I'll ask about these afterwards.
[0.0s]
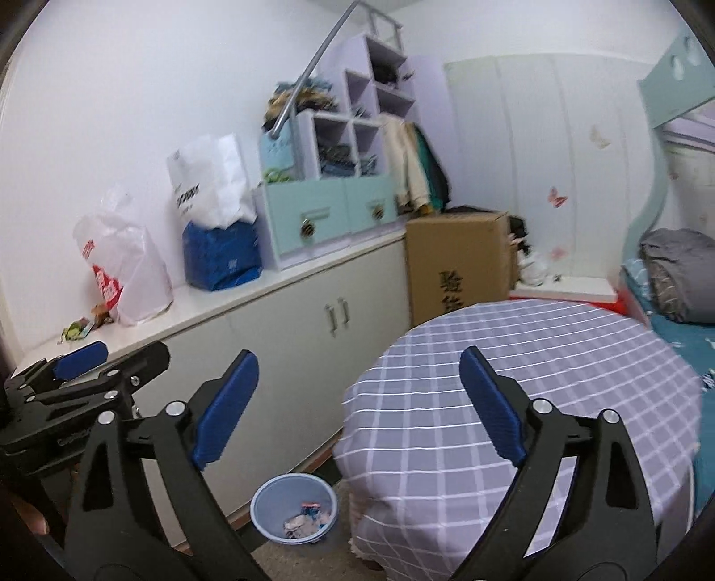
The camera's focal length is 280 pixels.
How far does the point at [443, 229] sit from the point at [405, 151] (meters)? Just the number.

0.513

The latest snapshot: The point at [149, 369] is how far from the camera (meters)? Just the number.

0.108

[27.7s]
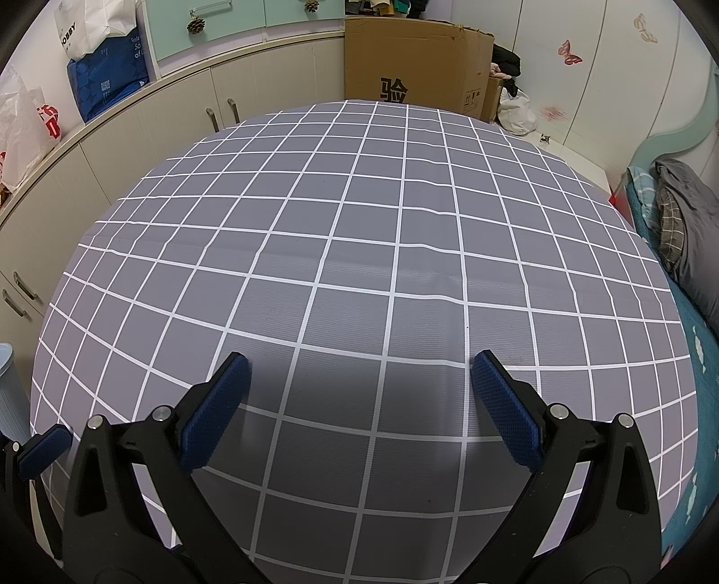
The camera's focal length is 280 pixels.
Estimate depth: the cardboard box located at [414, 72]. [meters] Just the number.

0.681

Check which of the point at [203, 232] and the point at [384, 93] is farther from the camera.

point at [384, 93]

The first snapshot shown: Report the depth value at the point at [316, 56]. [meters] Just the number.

0.962

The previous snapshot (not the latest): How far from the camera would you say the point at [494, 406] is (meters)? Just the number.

0.078

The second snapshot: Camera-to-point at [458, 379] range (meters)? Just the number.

0.107

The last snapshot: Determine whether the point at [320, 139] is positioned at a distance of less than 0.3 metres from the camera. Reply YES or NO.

YES.

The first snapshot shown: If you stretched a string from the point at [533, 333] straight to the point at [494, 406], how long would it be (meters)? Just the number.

0.460

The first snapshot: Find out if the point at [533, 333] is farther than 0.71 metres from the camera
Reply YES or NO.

NO.

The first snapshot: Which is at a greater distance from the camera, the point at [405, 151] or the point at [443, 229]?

point at [405, 151]

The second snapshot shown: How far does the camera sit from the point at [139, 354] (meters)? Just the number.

0.108

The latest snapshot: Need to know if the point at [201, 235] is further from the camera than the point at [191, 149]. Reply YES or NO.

NO.

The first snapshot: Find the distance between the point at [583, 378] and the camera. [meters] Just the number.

0.277

